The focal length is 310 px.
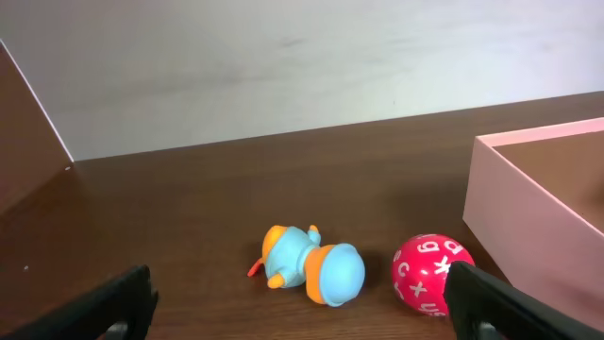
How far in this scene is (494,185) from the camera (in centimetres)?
26.8

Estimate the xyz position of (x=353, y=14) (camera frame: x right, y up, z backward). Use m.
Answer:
(0.085, 0.268, -0.523)

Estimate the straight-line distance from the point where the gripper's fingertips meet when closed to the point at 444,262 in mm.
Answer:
176

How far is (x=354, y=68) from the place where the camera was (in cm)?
56.5

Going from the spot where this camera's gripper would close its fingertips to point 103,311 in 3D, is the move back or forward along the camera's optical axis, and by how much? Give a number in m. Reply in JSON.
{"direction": "back", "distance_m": 0.024}

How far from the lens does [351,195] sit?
409 millimetres

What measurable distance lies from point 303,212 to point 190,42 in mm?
382

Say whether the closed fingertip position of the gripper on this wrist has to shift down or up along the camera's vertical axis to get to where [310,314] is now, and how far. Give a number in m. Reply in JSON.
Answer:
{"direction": "down", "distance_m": 0.093}

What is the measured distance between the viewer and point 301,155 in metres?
0.532

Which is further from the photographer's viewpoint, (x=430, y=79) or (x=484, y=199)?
(x=430, y=79)

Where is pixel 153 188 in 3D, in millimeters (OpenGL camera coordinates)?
(-252, -29, -510)

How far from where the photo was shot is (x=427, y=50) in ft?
1.796

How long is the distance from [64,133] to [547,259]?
2.672 ft

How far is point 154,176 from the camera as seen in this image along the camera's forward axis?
1.809 feet

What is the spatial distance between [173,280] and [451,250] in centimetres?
27.7

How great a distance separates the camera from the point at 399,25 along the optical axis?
0.528 meters

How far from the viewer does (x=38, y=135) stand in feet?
1.969

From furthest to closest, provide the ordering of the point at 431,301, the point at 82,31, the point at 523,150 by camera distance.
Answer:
the point at 82,31
the point at 523,150
the point at 431,301

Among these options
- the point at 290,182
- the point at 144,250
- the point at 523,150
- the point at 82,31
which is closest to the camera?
the point at 523,150

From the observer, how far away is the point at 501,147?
0.281 m

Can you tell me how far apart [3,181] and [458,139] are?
775mm

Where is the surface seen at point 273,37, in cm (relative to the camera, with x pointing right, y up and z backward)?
(-5.4, 23.7, -54.2)

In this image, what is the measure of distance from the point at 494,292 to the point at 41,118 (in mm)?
797

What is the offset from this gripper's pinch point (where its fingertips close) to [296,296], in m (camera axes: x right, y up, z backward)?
(-0.006, -0.084, -0.193)

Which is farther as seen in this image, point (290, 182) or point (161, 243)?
point (290, 182)

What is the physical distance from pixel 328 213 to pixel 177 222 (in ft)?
0.678

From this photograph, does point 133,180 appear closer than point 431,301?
No
